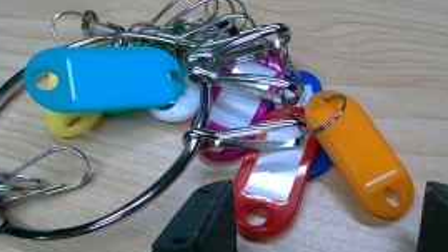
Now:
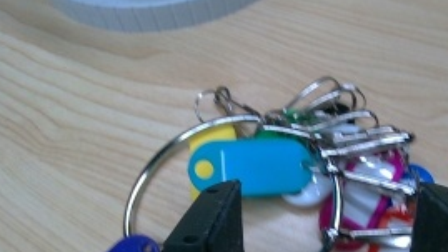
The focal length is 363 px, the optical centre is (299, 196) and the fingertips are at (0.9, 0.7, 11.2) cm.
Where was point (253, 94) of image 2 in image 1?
[129, 20]
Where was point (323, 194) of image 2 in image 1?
[195, 106]
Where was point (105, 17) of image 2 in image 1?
out of view
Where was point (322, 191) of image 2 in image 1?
[194, 103]
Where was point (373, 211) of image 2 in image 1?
[251, 116]
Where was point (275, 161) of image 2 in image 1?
[135, 69]
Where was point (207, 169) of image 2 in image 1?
[50, 81]
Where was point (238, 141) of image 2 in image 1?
[88, 48]
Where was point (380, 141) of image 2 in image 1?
[252, 39]
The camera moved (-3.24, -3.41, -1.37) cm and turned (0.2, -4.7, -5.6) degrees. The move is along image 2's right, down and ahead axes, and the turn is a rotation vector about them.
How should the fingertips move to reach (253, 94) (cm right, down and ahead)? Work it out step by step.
Same point in image 1: (129, 20)
Lens distortion: small
Corrected for the turn = (129, 20) rotated by (-0.2, 4.7, 5.6) degrees = (181, 13)
Disparity in y = 13 - 94 = -81 px
Pixels from centre = 13 - 196 = -183 px
Depth = (focal length * move down - pixels from centre * move ahead) / disparity = (363 * (-3.41) - (-183) * (-1.37)) / (-81) = (-1237.83 - 250.71) / (-81) = -1488.54 / (-81) = 18.4 cm
Right of the camera = (x - centre x) * depth / focal length = (253 - 299) * 18.4 / 363 = -2.3 cm
Down from the camera = (y - centre y) * depth / focal length = (94 - 196) * 18.4 / 363 = -5.2 cm
From the fingertips = (right, down, depth) - fingertips = (-2.3, -5.2, 18.4) - (0.9, 0.7, 11.2) = (-3.2, -5.9, 7.2) cm
Would closing now pinch that exact spot? no
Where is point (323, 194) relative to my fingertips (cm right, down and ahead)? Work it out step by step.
Same point in image 1: (195, 106)
Lens distortion: small
Corrected for the turn = (195, 106) rotated by (-0.2, 4.7, 5.6) degrees = (236, 101)
Disparity in y = 101 - 194 = -93 px
Pixels from centre = 101 - 196 = -95 px
Depth = (focal length * move down - pixels from centre * move ahead) / disparity = (363 * (-3.41) - (-95) * (-1.37)) / (-93) = (-1237.83 - 130.15) / (-93) = -1367.98 / (-93) = 14.7 cm
Right of the camera = (x - centre x) * depth / focal length = (323 - 299) * 14.7 / 363 = 1.0 cm
Down from the camera = (y - centre y) * depth / focal length = (194 - 196) * 14.7 / 363 = -0.1 cm
From the fingertips = (right, down, depth) - fingertips = (1.0, -0.1, 14.7) - (0.9, 0.7, 11.2) = (0.1, -0.8, 3.5) cm
Would closing now pinch that exact spot? no
